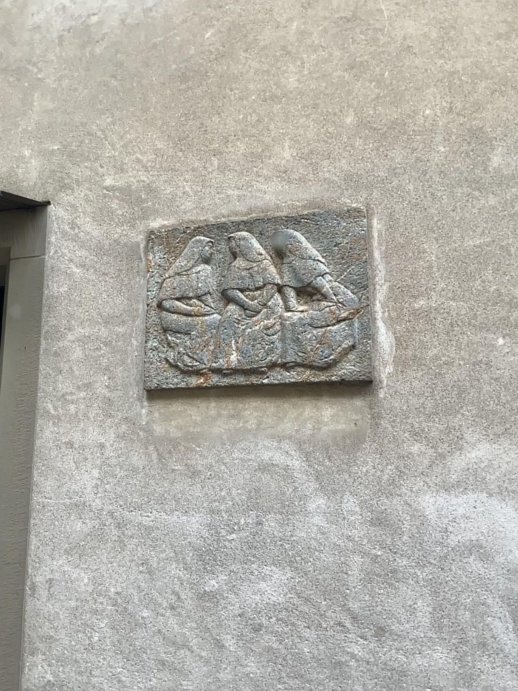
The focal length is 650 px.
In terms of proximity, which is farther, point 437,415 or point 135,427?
point 135,427

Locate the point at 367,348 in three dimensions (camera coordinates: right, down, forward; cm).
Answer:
(34, 1, 206)

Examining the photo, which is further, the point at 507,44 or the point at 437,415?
the point at 507,44

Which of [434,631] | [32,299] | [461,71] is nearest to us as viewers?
[434,631]

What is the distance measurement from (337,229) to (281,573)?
3.66 ft

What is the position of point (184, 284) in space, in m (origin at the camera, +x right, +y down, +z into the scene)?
(-0.26, -0.21, 2.24)

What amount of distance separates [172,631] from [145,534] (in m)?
0.31

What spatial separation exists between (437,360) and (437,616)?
2.44 ft

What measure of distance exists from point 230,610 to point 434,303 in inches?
45.4

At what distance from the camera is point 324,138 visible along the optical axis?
226 cm

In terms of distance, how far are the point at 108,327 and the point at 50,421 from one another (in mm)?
391

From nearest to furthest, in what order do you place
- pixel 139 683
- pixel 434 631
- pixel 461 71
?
pixel 434 631
pixel 139 683
pixel 461 71

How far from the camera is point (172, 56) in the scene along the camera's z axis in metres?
2.48

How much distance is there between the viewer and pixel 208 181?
92.0 inches

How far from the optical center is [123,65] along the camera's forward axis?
2.53 metres

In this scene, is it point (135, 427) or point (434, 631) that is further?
point (135, 427)

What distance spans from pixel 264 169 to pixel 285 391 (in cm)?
80

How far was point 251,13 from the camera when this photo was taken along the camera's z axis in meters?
2.43

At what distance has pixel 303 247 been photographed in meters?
2.17

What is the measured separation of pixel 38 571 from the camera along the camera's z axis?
219 centimetres

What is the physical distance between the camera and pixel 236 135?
235 centimetres

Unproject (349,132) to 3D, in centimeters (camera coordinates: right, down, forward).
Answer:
(31, -74, 224)

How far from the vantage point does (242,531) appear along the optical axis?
2059 millimetres
